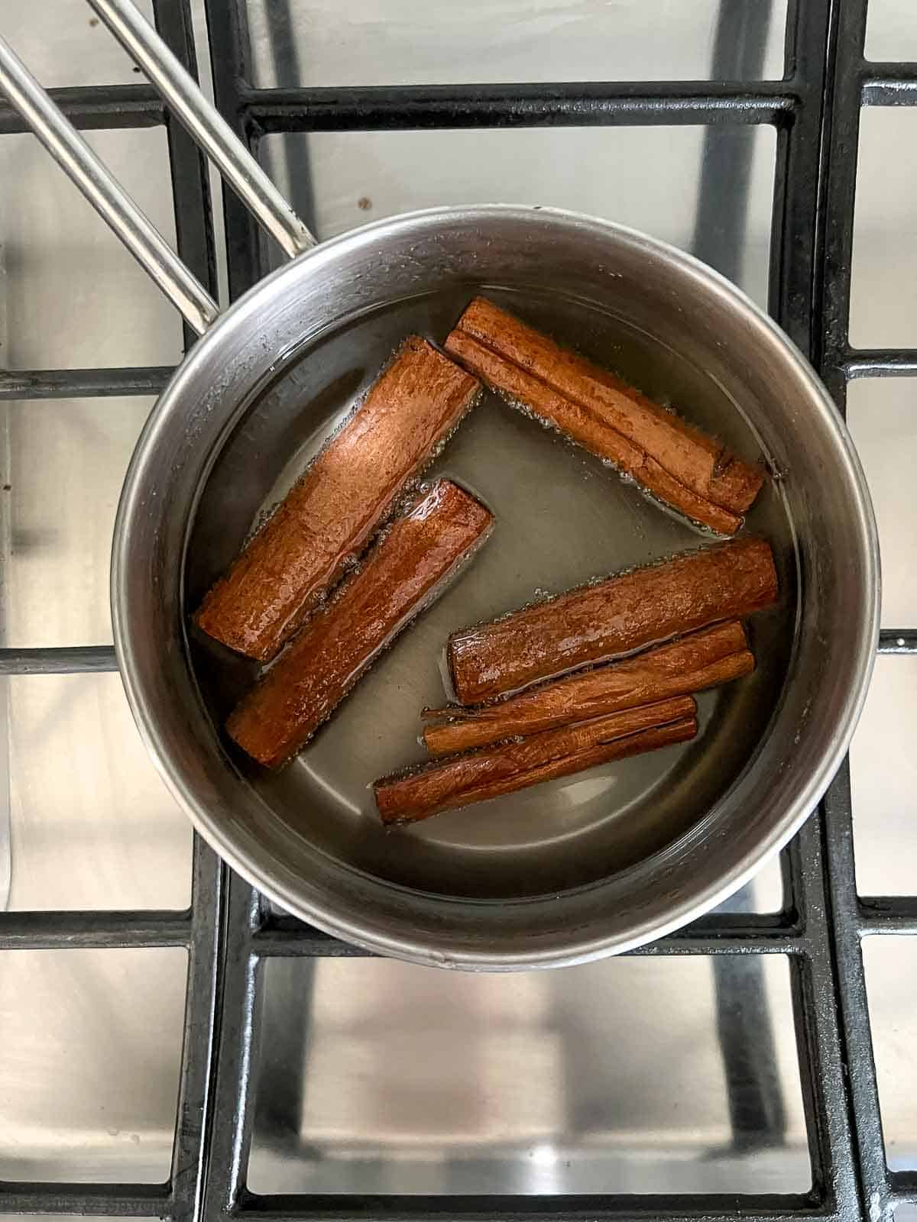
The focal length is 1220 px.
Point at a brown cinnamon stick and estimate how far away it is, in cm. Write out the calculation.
Location: (597, 690)
Endpoints: (423, 742), (749, 649)
Size in pixels = √((749 − 423)² + (742 − 649)²) = 339 px
Physical size ≈ 8.0 cm
Distance = focal length × physical size ÷ size in pixels = 1220 × 8.0 ÷ 339 = 28.8 cm
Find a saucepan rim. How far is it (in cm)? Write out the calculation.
Location: (368, 932)
Endpoints: (124, 486), (857, 718)
Size in pixels = √((857 − 124)² + (718 − 486)²) = 769 px
Physical size ≈ 15.7 cm
Distance = focal length × physical size ÷ size in pixels = 1220 × 15.7 ÷ 769 = 24.9 cm
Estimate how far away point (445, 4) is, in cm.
30.7
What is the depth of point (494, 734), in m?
0.292
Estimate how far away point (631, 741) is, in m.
0.290
